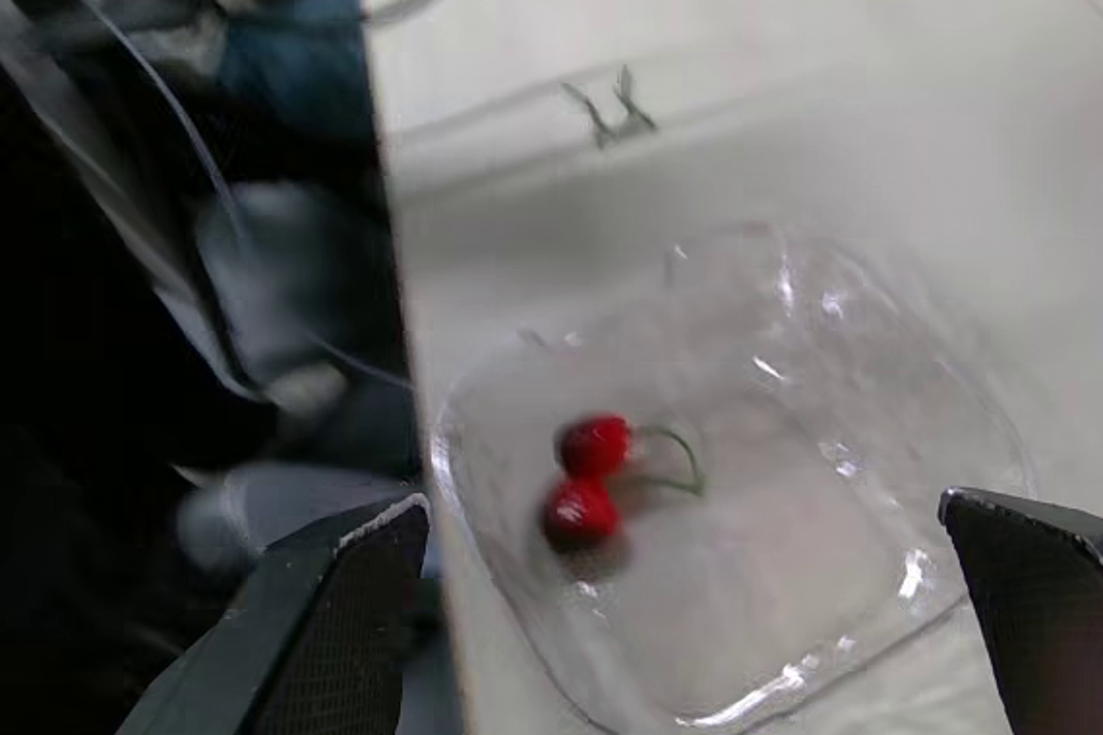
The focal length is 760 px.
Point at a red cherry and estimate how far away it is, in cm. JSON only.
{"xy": [577, 513], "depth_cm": 29.5}
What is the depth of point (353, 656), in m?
0.074
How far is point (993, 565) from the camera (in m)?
0.090
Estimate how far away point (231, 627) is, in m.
0.065
